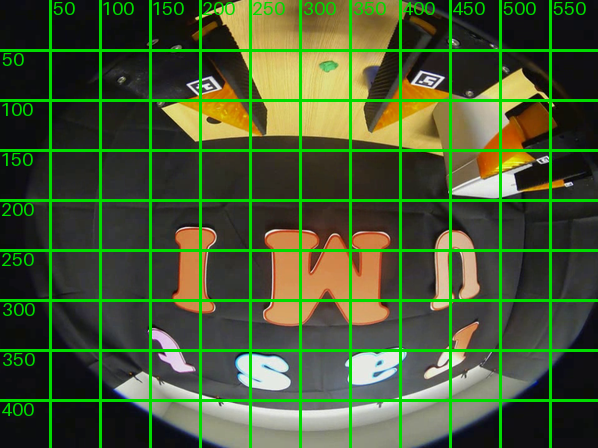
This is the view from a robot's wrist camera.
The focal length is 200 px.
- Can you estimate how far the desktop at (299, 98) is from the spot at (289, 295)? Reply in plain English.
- That's roughly 25.0 inches.
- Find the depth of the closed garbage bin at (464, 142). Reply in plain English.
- Estimated at 11.5 inches.
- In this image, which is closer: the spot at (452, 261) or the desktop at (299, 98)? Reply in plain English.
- The desktop at (299, 98) is the nearer one.
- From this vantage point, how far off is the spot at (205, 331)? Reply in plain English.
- Depth: 21.3 inches.
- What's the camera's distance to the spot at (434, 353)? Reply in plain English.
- The camera is 19.2 inches from the spot at (434, 353).
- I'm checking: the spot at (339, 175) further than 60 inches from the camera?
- Nope.
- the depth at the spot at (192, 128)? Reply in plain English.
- Estimated at 22.8 inches.
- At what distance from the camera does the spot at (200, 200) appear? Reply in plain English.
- About 24.1 inches.
